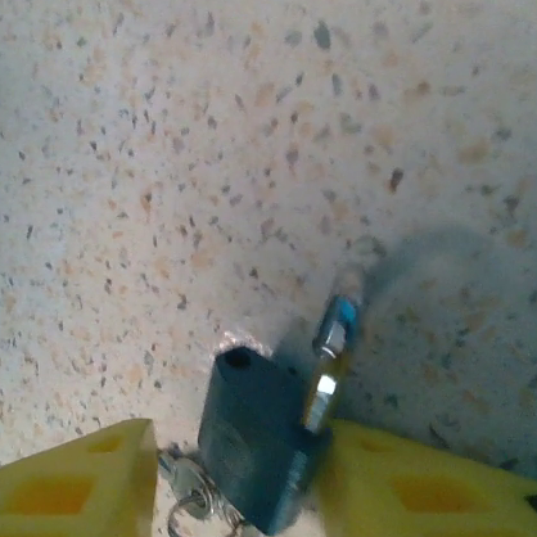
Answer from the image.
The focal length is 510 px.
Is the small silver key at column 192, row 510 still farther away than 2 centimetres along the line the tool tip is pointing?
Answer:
No
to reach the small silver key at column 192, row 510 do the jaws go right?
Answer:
No
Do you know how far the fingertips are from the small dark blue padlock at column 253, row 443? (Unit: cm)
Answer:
Close to 1.1 centimetres.
